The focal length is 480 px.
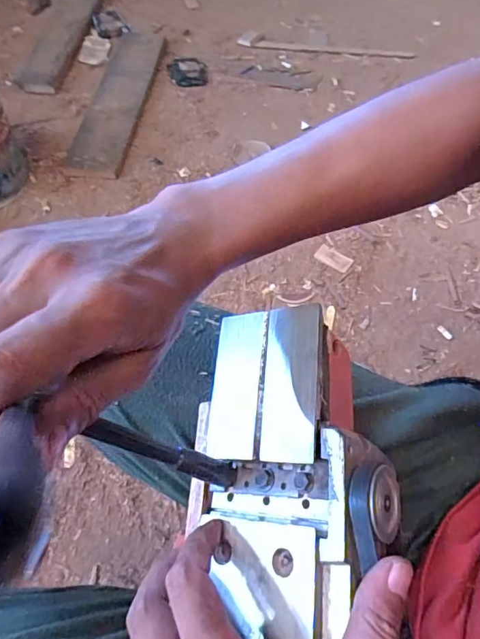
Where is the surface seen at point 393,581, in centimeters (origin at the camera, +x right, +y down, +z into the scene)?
(6.9, 11.7, 22.1)

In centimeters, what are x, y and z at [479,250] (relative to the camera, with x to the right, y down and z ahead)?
(46.6, -13.4, 91.7)

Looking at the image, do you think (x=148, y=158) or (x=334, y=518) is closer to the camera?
(x=334, y=518)

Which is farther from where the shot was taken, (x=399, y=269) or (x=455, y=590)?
(x=399, y=269)

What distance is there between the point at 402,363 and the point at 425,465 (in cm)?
45.2

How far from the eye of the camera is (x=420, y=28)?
1481 millimetres

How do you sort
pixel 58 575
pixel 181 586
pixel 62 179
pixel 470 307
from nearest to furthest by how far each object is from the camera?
1. pixel 181 586
2. pixel 58 575
3. pixel 470 307
4. pixel 62 179

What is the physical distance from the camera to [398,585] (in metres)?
0.221

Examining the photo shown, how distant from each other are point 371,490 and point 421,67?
4.792ft

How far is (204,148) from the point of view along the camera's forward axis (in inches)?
41.55

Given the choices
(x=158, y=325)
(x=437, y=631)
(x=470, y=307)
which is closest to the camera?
(x=158, y=325)

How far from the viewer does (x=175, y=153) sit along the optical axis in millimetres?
1045

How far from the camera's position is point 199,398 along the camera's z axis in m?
0.345

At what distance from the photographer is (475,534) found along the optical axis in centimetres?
32.1

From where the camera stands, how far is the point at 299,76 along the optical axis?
122.9 cm

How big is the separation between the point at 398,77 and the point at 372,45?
141 mm

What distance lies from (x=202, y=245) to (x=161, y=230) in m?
0.022

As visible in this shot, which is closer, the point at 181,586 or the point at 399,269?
the point at 181,586

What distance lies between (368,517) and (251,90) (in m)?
1.167

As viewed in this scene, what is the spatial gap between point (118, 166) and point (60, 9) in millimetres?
814

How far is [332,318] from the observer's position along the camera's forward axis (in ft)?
2.685

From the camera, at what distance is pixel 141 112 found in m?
1.107

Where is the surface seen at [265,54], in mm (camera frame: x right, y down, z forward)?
(71, -750, 1311)
